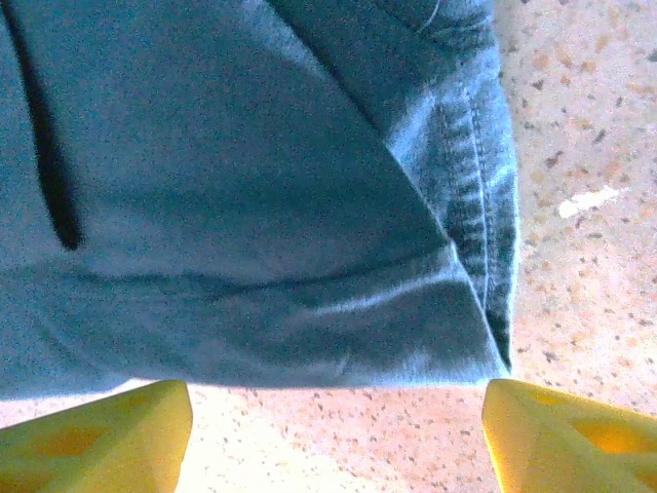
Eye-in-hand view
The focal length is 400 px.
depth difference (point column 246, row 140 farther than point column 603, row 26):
2.4 centimetres
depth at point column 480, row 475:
15.8 centimetres
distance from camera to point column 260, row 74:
9.7 centimetres
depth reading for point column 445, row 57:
8.6 centimetres
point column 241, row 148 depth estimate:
10.6 centimetres
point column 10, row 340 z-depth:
15.3 centimetres
